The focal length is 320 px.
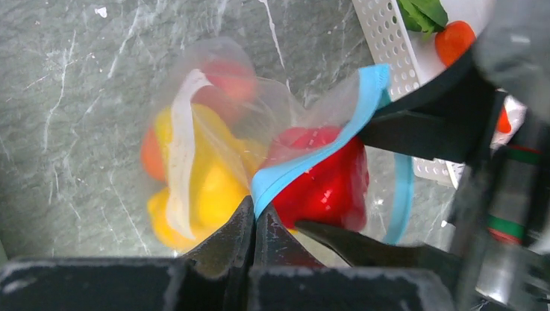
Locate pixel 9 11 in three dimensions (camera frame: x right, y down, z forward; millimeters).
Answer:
(-269, -146, 326)

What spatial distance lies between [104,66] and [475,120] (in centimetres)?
34.9

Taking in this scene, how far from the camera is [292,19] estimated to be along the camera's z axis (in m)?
0.392

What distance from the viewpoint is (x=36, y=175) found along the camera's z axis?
335 mm

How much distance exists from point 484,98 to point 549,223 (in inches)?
2.67

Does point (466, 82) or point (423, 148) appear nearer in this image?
point (466, 82)

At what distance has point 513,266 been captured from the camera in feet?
0.292

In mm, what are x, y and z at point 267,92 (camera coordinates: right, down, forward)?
(-9, -75, 386)

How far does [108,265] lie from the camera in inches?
1.33

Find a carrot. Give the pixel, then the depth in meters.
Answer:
[455, 40], 0.400 meters

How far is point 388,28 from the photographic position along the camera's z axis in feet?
1.178

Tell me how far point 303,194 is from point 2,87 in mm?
339

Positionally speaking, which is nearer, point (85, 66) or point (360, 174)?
point (360, 174)

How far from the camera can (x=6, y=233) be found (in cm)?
33.0

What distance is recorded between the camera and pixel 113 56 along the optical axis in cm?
34.9

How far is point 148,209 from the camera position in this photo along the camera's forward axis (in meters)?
0.357

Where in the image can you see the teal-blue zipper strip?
(317, 155)

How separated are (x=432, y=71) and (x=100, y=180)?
0.434m

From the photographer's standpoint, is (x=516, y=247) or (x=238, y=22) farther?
(x=238, y=22)
